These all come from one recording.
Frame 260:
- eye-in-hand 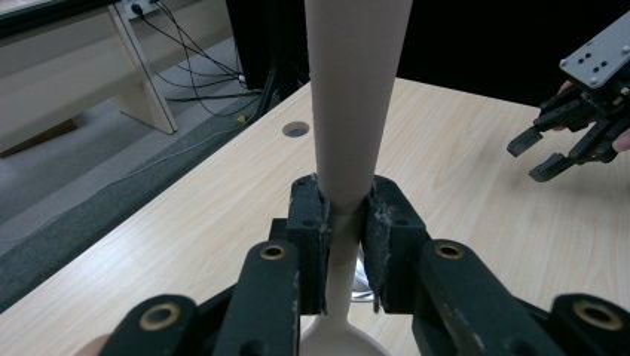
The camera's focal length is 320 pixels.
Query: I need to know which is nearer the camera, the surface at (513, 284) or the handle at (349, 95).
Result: The handle at (349, 95).
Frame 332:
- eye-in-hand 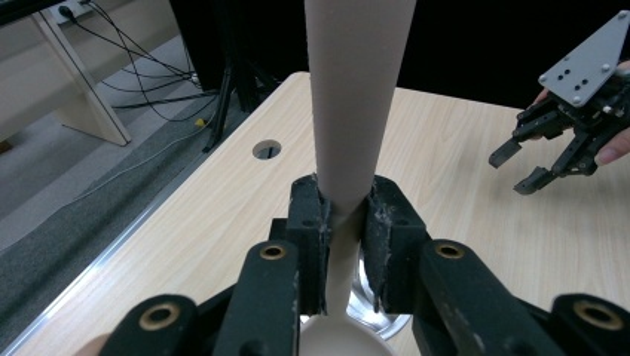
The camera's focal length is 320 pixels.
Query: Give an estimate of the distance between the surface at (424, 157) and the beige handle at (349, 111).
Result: 466 mm.
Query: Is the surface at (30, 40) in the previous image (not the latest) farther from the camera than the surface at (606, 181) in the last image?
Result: Yes.
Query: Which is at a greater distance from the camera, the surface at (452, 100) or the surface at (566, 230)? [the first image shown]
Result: The surface at (452, 100).
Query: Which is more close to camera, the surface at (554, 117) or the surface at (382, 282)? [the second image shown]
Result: The surface at (382, 282).
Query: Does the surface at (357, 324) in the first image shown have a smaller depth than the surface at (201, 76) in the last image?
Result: Yes.
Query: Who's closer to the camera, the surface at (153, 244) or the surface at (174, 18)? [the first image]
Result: The surface at (153, 244).
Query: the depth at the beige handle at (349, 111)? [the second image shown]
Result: 67 mm.
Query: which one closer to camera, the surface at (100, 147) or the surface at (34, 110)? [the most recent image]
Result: The surface at (34, 110).
